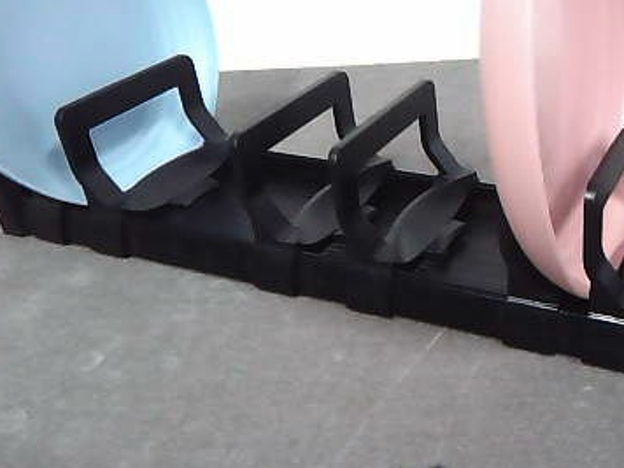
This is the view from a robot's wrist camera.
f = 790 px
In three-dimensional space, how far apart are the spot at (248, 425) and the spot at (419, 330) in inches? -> 3.6
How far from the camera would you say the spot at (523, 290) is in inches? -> 13.1
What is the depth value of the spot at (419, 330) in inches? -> 14.1
